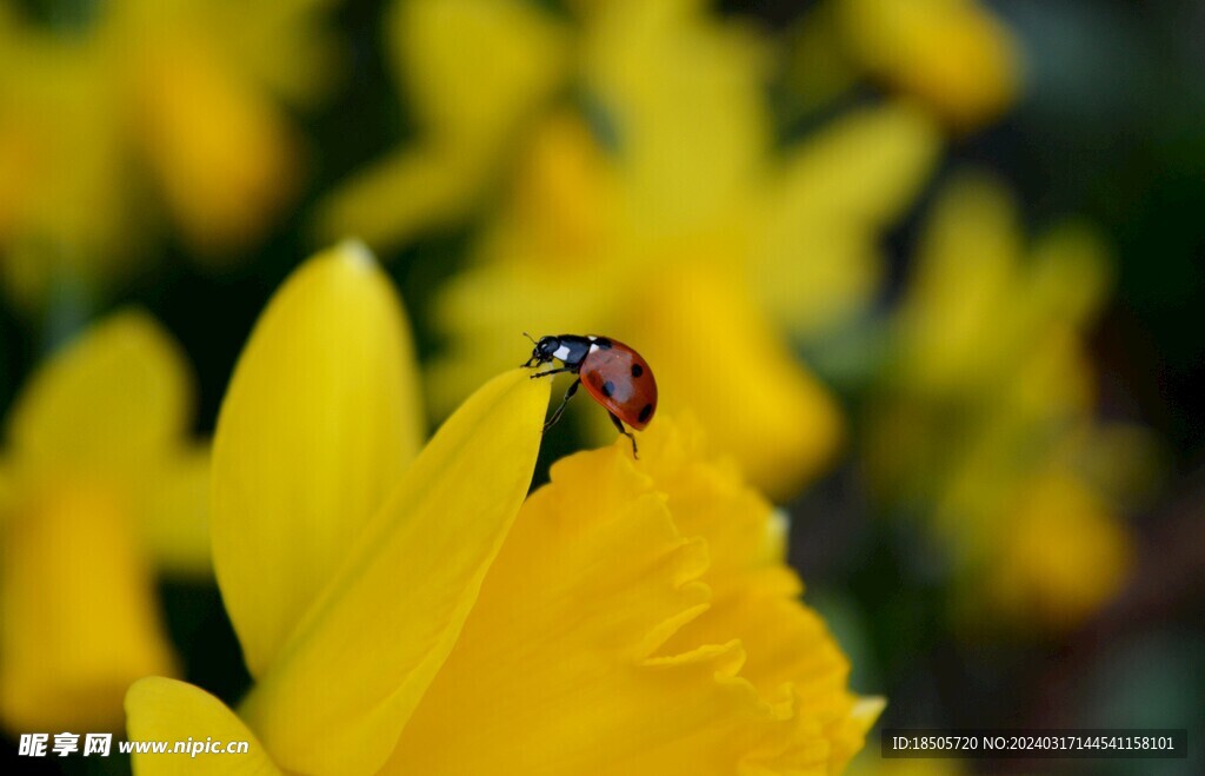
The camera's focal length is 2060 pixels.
The distance between the lens and the ladybug shell seen at <620, 383> is 11.8 centimetres.
When the blurred yellow flower seen at <1006, 410> and the yellow petal seen at <310, 442> are compared by camera distance, the farther is the blurred yellow flower.
The vector from the yellow petal seen at <310, 442> to the ladybug shell seen at <620, 383> has a length of 2.0 centimetres.
